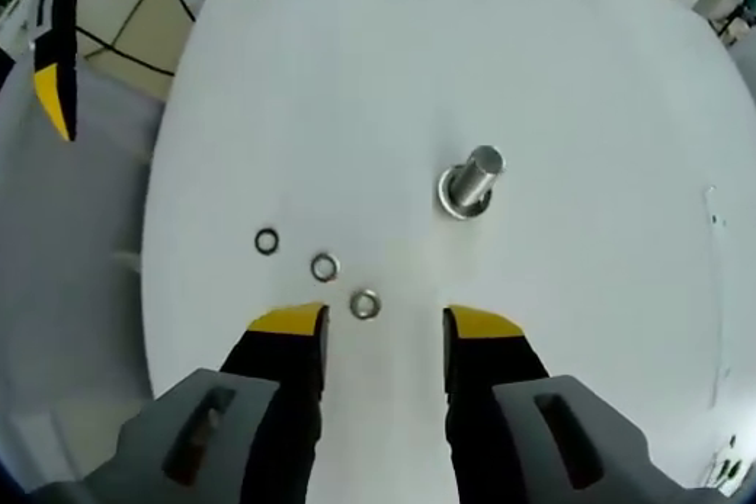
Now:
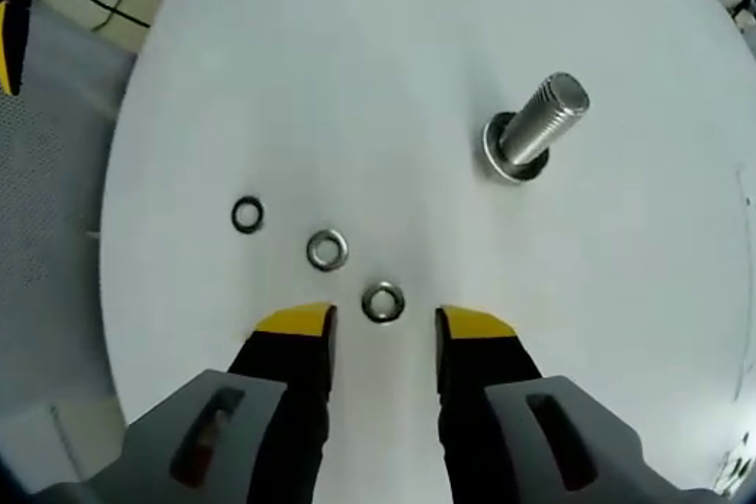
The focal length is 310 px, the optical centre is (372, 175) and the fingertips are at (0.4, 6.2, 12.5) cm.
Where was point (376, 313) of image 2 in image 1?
[359, 312]
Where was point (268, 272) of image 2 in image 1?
[284, 284]
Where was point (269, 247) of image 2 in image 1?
[284, 266]
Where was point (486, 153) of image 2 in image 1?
[441, 198]
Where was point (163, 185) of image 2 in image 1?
[197, 218]
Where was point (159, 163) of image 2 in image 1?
[192, 200]
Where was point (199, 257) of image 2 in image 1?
[229, 273]
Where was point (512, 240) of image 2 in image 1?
[463, 261]
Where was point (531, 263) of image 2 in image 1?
[479, 278]
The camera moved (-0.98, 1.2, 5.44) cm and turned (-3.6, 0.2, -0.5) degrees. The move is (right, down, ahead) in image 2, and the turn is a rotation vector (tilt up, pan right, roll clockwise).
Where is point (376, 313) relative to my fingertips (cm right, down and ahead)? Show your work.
Same point in image 1: (359, 312)
Lens distortion: too large to triangulate
Estimated depth: about 12.8 cm
Right of the camera: about 0.2 cm
Down from the camera: about 6.1 cm
Offset = (right, down, depth) - fingertips = (0.2, 6.1, 12.8) - (0.4, 6.2, 12.5) = (-0.2, -0.1, 0.3) cm
Between the fingers? yes
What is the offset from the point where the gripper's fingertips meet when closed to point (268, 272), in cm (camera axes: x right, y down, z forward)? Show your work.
Same point in image 1: (284, 284)
Lens distortion: too large to triangulate
Estimated depth: about 13.4 cm
Right of the camera: about -4.9 cm
Down from the camera: about 4.5 cm
Offset = (right, down, depth) - fingertips = (-4.9, 4.5, 13.4) - (0.4, 6.2, 12.5) = (-5.3, -1.7, 0.9) cm
Between the fingers? no
